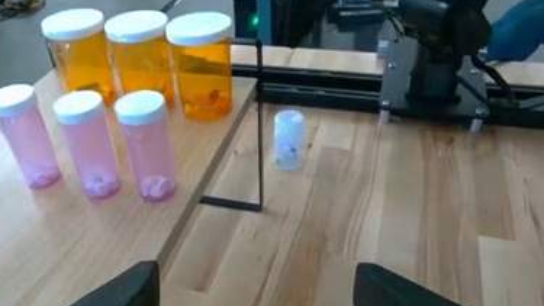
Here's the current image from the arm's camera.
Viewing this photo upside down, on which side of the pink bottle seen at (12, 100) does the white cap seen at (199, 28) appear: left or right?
Left.
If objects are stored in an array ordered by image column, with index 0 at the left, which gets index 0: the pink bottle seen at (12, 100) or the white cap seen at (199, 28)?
The pink bottle.
